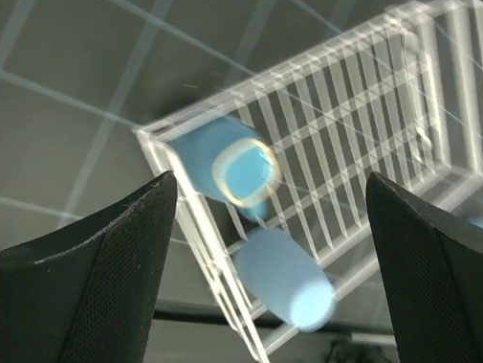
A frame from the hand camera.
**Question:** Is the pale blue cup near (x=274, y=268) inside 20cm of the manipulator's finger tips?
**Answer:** No

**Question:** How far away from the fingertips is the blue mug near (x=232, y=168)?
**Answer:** 14.5cm

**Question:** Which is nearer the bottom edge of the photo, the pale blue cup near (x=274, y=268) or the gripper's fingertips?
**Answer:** The pale blue cup near (x=274, y=268)

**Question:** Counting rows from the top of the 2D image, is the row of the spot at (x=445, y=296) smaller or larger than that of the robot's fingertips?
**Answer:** Larger

